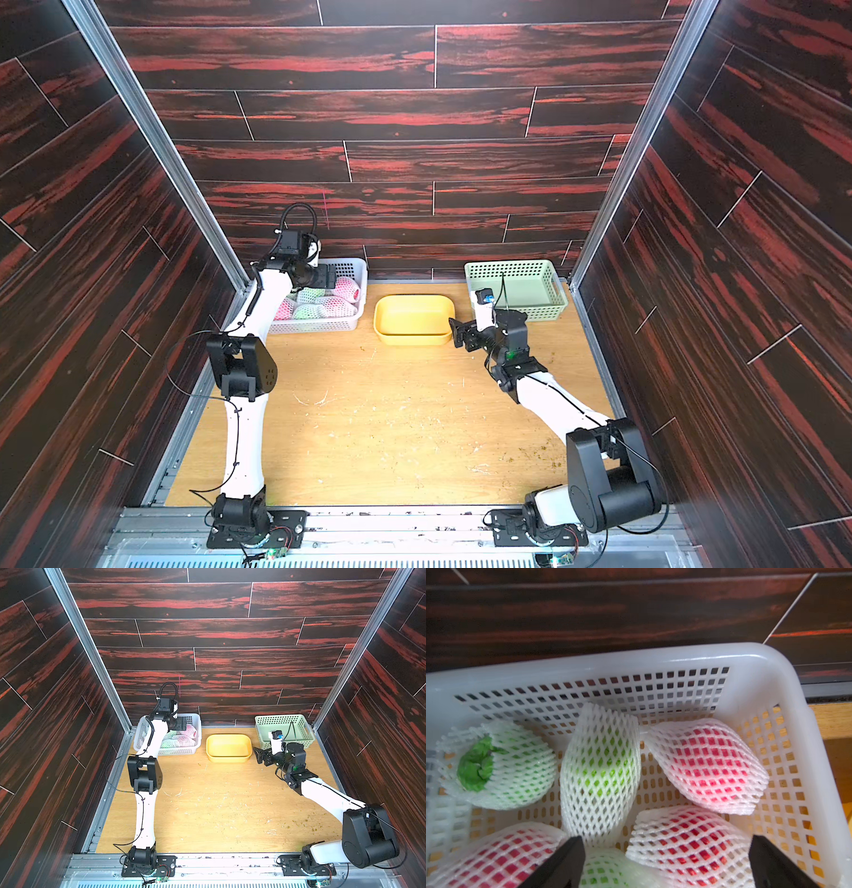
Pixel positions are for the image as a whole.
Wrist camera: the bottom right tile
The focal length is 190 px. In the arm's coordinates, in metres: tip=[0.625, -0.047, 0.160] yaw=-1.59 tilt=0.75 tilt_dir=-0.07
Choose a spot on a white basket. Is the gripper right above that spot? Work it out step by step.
White basket: pixel (678, 656)
Spot straight below the gripper: (659, 824)
Offset right in the image ≈ 0.016 m
Offset up in the image ≈ 0.130 m
Image right, in the arm's axes = (cos(yaw), sin(yaw)) = (cos(-1.59), sin(-1.59)) = (-0.019, -1.000)
Image up, in the arm's axes = (-sin(yaw), cos(yaw)) = (1.000, -0.019)
Move = offset right × image right + offset up × image up = 0.016 × (-0.019, -1.000) + 0.130 × (1.000, -0.019) = (0.130, -0.018) m
Target = tip + move = (0.625, -0.047) + (0.130, -0.018) = (0.755, -0.065) m
Length of the move = √(0.130² + (-0.018)²) = 0.131 m
Lined up (within 0.02 m)? 0.131 ≥ 0.02, so no
